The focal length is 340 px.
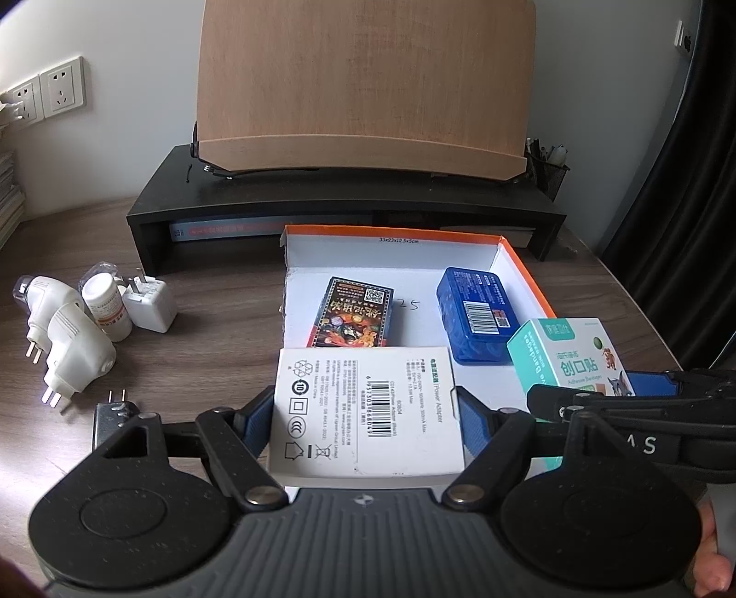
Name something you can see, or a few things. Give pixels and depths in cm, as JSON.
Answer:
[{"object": "wooden desk", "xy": [221, 331], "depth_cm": 27.4}, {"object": "charger", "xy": [149, 303], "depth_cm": 23.4}, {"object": "card deck", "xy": [354, 313], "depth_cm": 27.7}, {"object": "pill bottle", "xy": [108, 306], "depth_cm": 21.9}, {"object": "blue case", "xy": [478, 317], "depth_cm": 27.2}, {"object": "white power-adapter box", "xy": [365, 405], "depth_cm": 12.8}]

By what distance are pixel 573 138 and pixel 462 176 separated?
1.234 ft

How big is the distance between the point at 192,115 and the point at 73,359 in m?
0.363

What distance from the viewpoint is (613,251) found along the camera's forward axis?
0.685 meters

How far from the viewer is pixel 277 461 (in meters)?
0.114

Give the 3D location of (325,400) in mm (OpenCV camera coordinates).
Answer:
(-15, 33, 129)

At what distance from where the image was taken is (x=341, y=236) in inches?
12.55

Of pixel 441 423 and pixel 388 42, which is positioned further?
pixel 388 42

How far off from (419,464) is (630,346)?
37.0 cm

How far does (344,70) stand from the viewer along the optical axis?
0.937ft

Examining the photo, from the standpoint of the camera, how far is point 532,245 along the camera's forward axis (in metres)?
0.420

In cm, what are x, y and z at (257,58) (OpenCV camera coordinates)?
(-10.7, -25.3, 25.8)

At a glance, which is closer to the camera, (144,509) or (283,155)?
(144,509)

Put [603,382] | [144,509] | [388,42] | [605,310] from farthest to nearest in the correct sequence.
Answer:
1. [605,310]
2. [388,42]
3. [603,382]
4. [144,509]

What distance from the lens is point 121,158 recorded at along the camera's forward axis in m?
0.378

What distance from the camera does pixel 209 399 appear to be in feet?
0.752

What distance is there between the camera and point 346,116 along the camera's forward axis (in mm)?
313

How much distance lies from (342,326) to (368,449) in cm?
15.4
